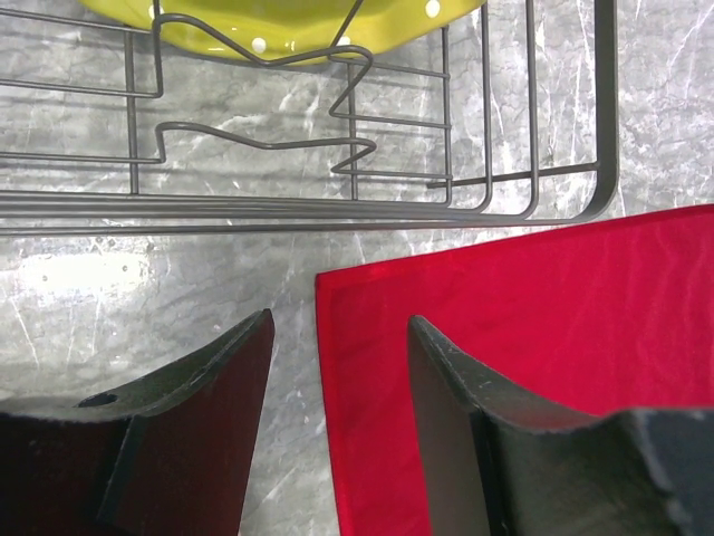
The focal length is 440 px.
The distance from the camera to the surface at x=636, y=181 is 35 cm.
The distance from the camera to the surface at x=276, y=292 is 25 cm.
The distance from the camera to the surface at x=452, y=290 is 29 cm.
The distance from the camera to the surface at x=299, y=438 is 25 cm.
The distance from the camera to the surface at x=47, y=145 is 20 cm.
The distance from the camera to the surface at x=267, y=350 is 14 cm.
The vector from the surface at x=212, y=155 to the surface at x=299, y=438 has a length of 16 cm.
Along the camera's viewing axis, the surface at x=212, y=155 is 23 cm out.
